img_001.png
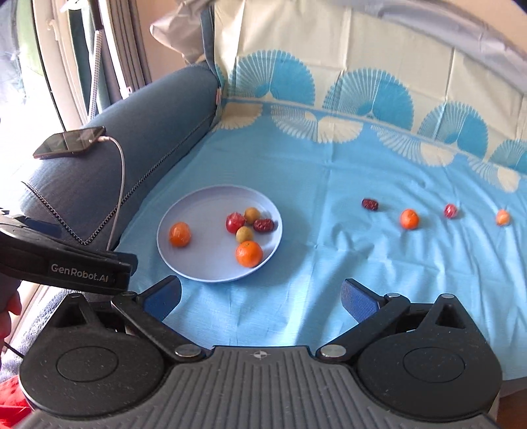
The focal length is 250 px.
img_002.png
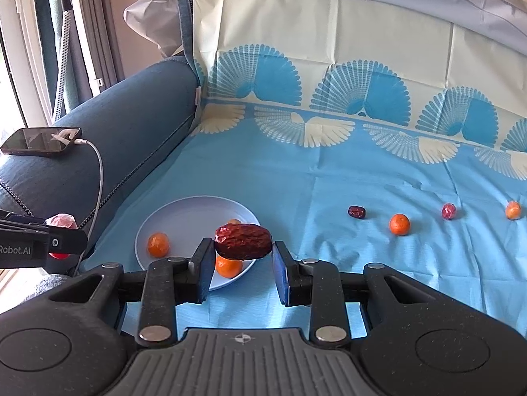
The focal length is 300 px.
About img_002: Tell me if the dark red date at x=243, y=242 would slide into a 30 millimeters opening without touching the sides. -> yep
